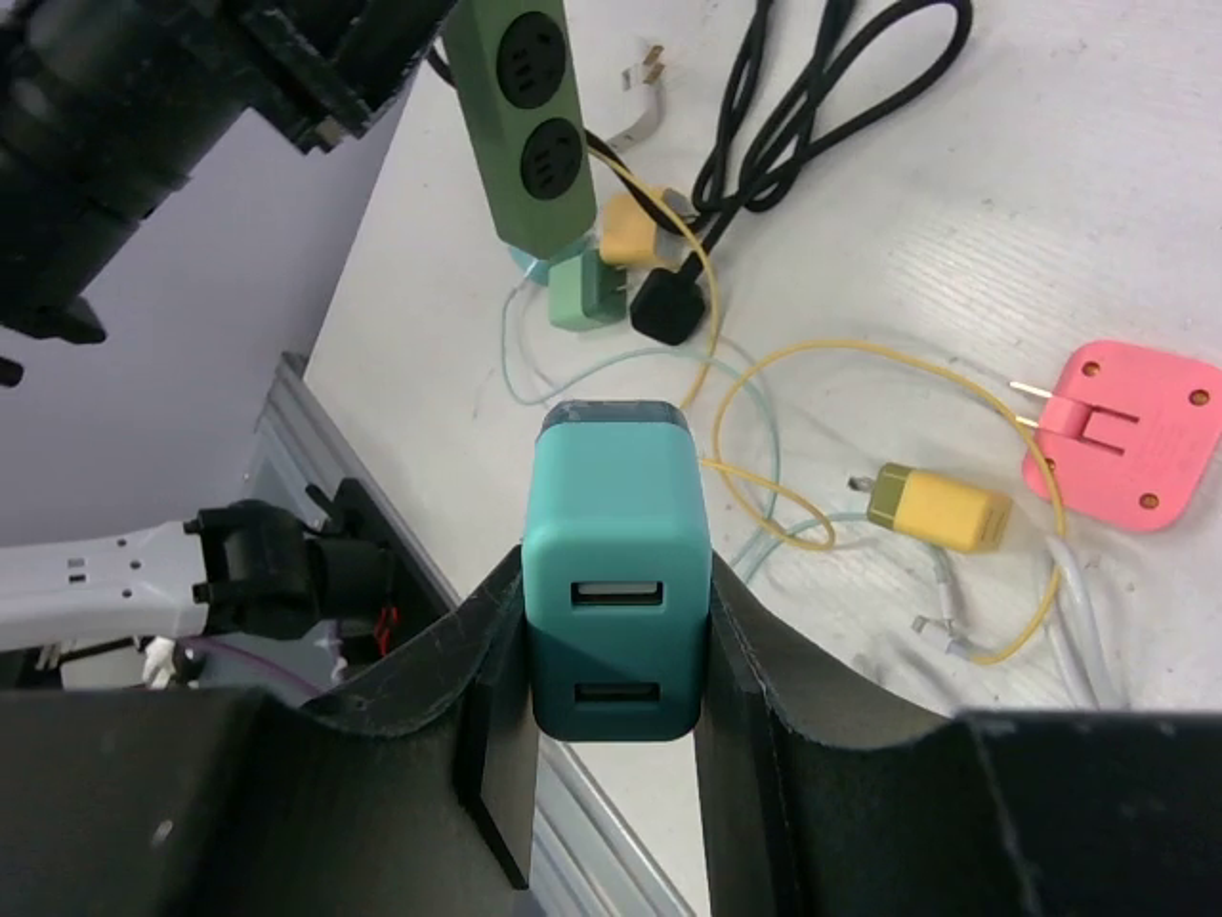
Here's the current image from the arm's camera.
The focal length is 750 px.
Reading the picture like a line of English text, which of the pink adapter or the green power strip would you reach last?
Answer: the pink adapter
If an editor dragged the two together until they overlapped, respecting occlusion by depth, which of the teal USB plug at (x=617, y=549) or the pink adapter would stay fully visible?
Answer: the teal USB plug
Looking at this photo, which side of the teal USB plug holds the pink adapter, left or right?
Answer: right
